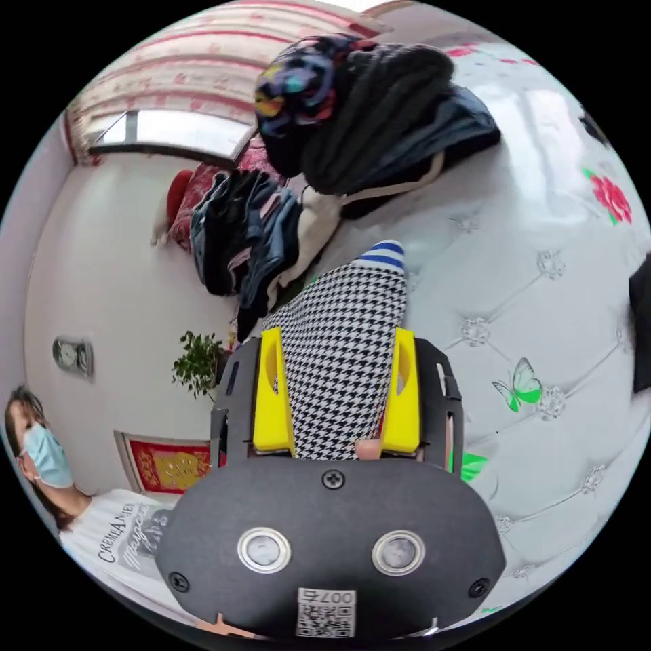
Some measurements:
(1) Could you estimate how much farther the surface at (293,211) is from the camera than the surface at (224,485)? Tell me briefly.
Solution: Approximately 44.0cm.
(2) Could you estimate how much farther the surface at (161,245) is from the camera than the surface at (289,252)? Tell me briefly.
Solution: Approximately 51.4cm.
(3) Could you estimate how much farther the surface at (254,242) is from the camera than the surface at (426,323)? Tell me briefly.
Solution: Approximately 19.2cm.
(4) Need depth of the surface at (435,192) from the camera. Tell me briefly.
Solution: I'd estimate 21.5cm.
